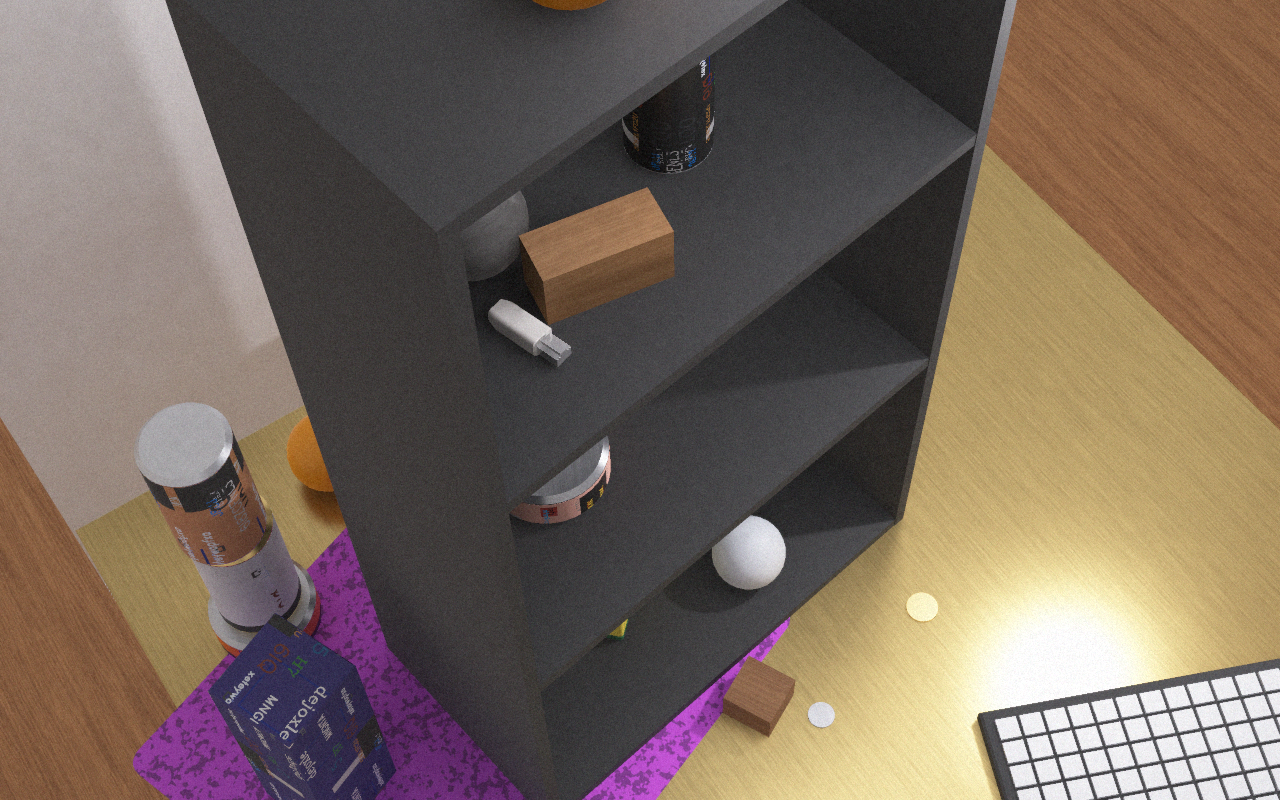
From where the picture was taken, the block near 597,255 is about 0.95 m away.
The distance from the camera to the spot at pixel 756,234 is 1.00 m.
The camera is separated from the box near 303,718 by 1.16 m.
